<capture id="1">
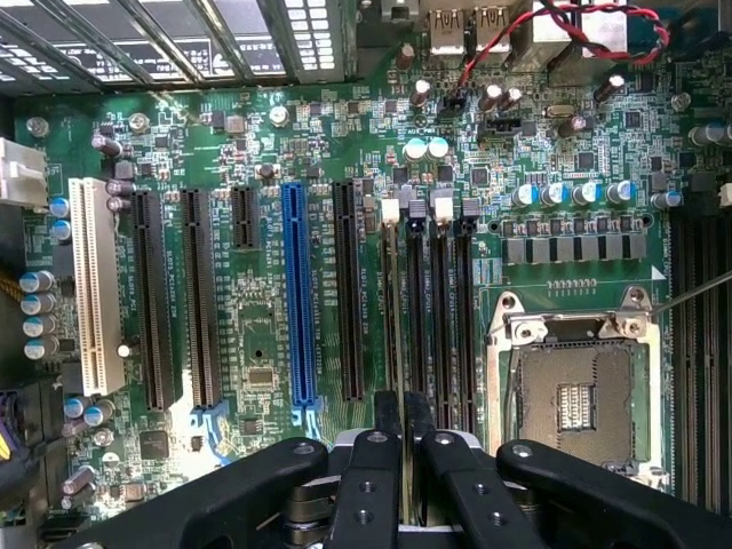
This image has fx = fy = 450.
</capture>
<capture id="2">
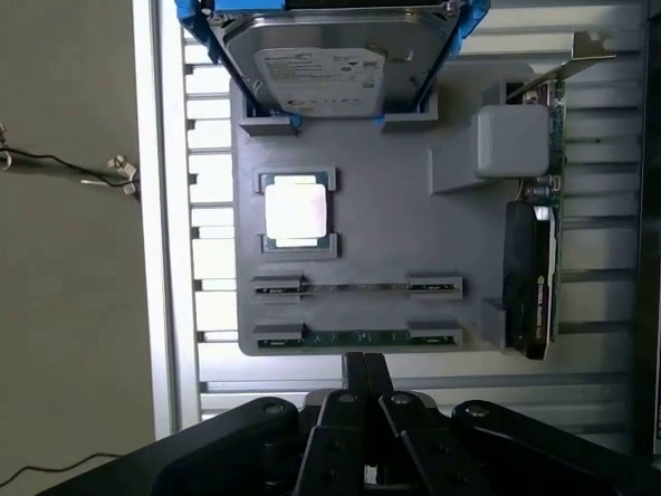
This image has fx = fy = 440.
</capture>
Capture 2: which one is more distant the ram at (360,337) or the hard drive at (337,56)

ram

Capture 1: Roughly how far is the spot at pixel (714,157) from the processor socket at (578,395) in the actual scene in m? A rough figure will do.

0.12

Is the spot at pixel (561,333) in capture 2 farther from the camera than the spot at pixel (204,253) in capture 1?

yes

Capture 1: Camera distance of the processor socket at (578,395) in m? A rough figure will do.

0.19

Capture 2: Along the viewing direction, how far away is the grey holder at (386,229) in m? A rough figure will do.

0.32

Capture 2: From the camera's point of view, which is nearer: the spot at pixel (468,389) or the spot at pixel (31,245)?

spot at pixel (468,389)

